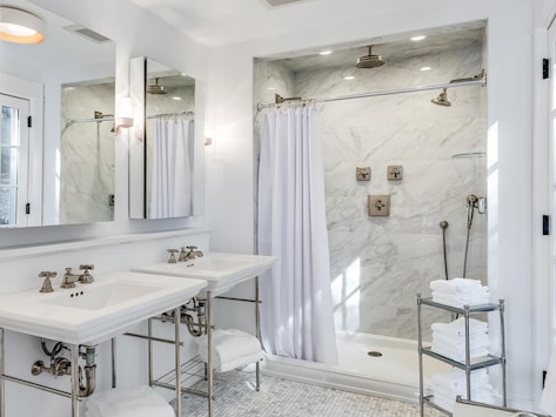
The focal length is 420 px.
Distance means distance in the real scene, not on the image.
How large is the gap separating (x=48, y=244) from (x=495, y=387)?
258 cm

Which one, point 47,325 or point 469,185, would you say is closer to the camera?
point 47,325

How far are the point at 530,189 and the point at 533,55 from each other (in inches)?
29.7

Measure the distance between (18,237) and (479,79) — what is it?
2756 millimetres

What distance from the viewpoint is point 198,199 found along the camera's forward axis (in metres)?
3.05

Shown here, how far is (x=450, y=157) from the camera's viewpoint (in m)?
3.55

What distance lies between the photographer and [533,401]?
2.51 metres

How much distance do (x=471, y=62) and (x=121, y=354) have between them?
331 cm

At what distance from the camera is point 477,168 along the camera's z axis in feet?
11.4

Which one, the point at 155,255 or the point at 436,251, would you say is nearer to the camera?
the point at 155,255

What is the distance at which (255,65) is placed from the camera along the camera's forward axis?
10.7ft

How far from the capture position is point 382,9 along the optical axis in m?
2.76

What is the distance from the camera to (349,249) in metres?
3.89

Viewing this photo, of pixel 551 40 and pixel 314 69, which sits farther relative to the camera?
pixel 314 69

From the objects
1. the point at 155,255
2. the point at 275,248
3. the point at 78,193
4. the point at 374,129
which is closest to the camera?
the point at 78,193

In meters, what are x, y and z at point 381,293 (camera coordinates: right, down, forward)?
(0.90, 0.74, 3.78)

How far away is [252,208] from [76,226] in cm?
137

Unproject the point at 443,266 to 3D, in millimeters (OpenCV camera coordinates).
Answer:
(1355, 472, 3585)

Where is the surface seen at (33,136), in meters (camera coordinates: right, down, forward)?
(-1.14, -0.33, 1.89)

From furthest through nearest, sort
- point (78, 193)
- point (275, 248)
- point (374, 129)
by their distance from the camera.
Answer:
point (374, 129) → point (275, 248) → point (78, 193)

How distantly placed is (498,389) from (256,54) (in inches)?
107

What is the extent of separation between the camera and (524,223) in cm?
251

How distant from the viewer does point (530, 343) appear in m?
2.50
